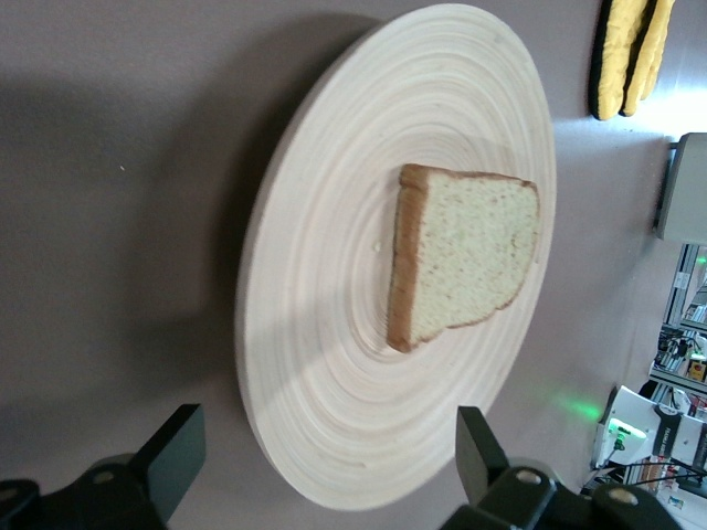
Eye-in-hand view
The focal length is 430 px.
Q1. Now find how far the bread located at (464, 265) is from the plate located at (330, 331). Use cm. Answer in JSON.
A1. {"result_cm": 11}

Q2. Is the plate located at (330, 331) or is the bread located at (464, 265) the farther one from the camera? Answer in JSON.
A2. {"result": "bread"}

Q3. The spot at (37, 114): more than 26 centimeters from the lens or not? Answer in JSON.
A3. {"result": false}

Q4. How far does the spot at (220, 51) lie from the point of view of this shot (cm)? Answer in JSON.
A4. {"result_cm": 18}

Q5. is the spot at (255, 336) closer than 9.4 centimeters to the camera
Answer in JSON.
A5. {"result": false}

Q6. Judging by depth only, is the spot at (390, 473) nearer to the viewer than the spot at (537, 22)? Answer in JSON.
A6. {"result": true}

